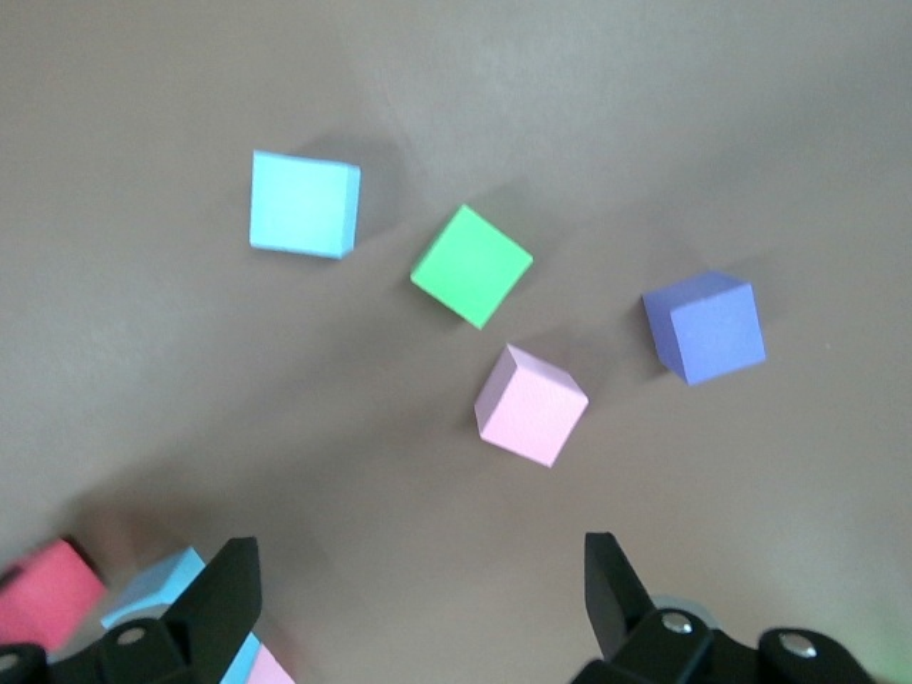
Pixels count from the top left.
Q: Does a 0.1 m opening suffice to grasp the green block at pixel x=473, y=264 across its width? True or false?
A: True.
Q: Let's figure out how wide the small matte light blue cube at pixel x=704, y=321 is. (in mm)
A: 76 mm.
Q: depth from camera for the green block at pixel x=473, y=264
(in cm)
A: 37.6 cm.
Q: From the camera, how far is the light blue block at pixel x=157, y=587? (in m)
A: 0.448 m.
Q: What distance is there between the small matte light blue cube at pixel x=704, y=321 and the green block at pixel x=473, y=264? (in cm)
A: 17.0 cm.
